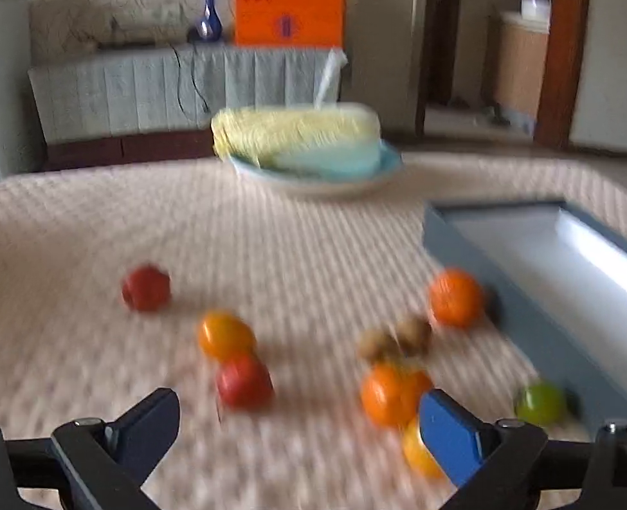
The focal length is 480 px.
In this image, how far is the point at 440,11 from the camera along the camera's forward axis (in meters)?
3.243

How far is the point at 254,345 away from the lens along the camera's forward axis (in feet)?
0.952

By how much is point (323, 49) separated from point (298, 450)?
5.673 ft

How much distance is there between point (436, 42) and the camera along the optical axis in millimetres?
3355

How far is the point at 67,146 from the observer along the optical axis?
68.72 inches

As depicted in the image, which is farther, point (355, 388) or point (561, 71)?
point (561, 71)

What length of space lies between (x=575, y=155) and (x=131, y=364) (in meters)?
2.993

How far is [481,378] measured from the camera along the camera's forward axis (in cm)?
28.5

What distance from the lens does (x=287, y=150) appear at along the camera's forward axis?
0.537 meters

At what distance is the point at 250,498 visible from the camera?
0.673ft

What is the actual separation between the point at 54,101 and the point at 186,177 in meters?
1.467

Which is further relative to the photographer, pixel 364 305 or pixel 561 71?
pixel 561 71

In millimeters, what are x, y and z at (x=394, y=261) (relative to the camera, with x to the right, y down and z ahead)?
(69, 5, 410)

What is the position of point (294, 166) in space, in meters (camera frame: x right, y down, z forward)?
(-0.021, -0.103, 0.549)

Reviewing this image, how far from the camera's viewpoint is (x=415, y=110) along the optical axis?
2.335m

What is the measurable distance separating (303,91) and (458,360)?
1.660 meters

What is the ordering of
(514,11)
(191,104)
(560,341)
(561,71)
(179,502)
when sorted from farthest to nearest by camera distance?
(514,11), (561,71), (191,104), (560,341), (179,502)

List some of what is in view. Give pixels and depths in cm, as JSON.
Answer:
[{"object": "grey box", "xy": [546, 332], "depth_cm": 27.3}, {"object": "quilted cloth", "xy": [45, 281], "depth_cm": 35.6}]
